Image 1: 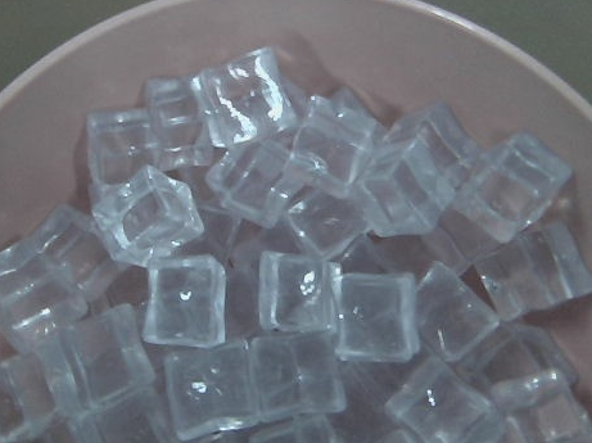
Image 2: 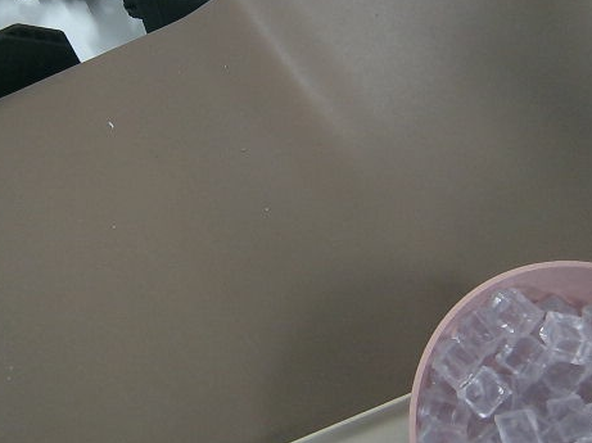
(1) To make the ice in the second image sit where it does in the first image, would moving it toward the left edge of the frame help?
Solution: Yes
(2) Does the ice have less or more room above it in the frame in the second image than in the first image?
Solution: More
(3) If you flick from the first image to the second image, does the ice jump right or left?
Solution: Right
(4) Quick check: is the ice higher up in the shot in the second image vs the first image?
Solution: No
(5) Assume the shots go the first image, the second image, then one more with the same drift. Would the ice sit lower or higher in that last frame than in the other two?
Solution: Lower
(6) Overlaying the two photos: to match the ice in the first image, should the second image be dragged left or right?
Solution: Left
